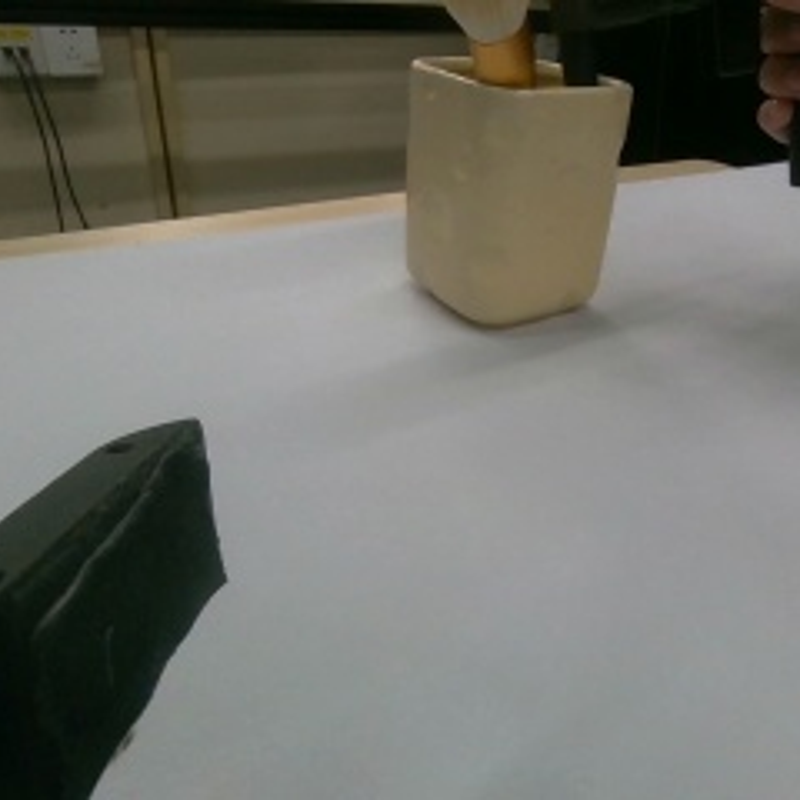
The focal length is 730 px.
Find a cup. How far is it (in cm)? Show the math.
Location: (511, 185)
Opposite edges: (509, 326), (520, 89)
Size in the image = √((520 - 509)² + (326 - 89)²) = 237 px
True size ≈ 10.5 cm
Distance from the camera = focal length × true size / size in the image = 730 × 10.5 / 237 = 32.3 cm
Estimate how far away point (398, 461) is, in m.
0.257
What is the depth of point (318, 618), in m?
0.196
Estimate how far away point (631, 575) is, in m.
0.218
